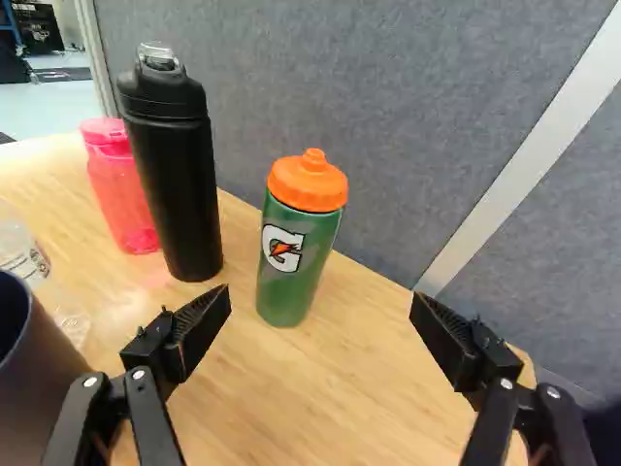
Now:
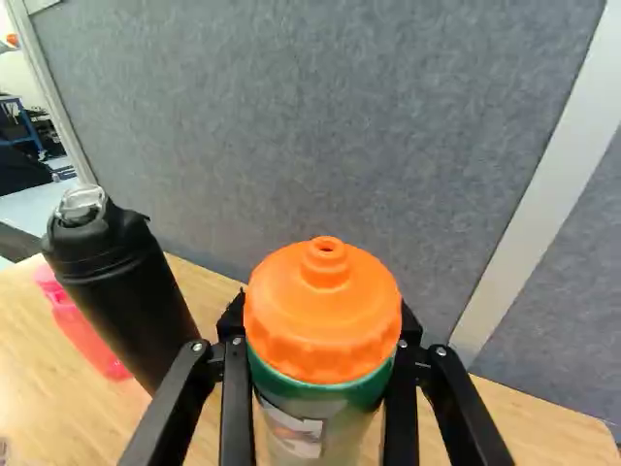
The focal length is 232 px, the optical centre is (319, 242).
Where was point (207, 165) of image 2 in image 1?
[239, 75]
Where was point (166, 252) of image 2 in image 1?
hidden
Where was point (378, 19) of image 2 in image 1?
out of view
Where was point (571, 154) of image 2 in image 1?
[560, 121]
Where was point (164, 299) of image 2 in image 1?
[207, 169]
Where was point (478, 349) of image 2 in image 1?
[443, 286]
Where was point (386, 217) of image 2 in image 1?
[400, 156]
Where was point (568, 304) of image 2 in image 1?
[524, 252]
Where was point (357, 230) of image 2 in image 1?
[371, 165]
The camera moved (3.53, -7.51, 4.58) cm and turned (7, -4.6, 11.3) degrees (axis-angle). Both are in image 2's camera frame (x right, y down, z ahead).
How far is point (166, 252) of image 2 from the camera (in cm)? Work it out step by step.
In image 1: hidden, so can't triangulate
Depth ~ 55.4 cm
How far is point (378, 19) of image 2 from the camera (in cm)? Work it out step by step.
In image 1: out of view, so can't triangulate
Depth ~ 20.2 cm
